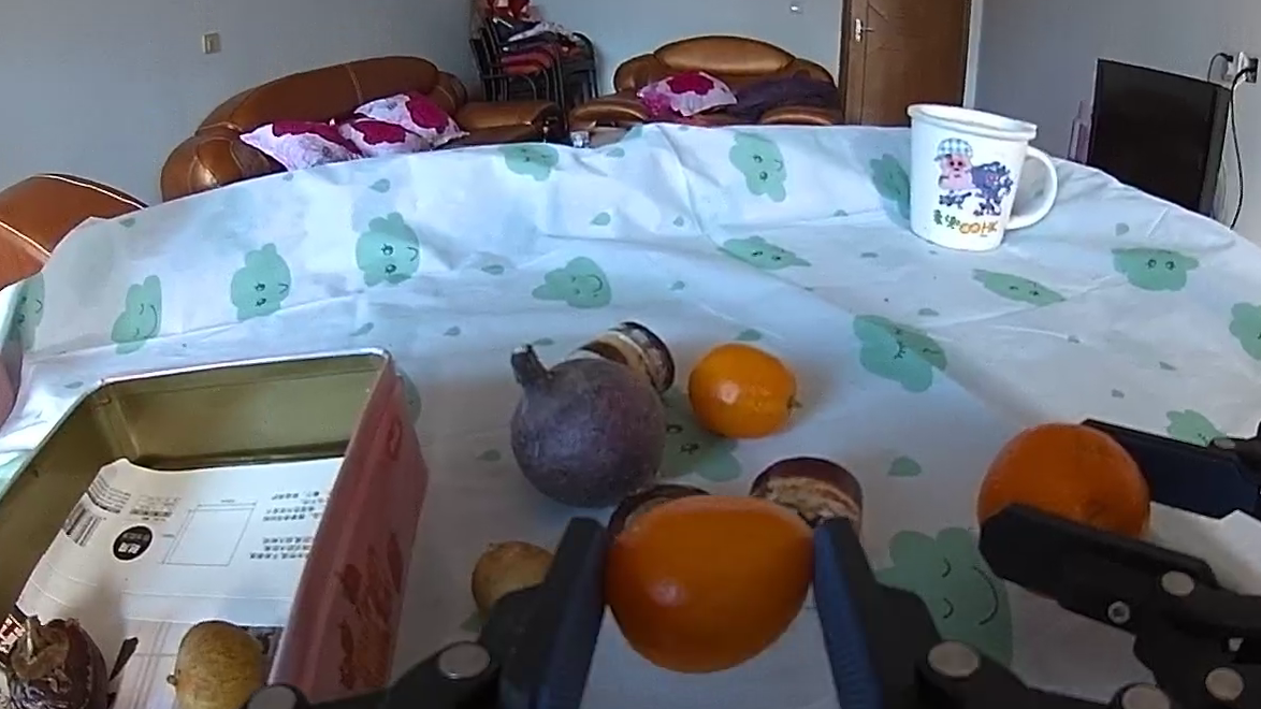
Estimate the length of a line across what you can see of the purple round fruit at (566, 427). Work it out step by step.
Real size: about 4.9 cm
Edges: (509, 426), (666, 431)
Size in the image = sqrt((666 - 509)^2 + (431 - 426)^2) = 157 px
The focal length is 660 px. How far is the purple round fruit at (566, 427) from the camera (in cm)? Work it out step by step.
Distance = focal length * real size / size in the image = 660 * 4.9 / 157 = 20.6 cm
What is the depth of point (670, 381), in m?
0.263
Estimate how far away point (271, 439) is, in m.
0.214
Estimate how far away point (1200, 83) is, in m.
1.184
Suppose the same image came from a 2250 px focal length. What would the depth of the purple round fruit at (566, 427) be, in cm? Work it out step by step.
Distance = focal length * real size / size in the image = 2250 * 4.9 / 157 = 70.2 cm
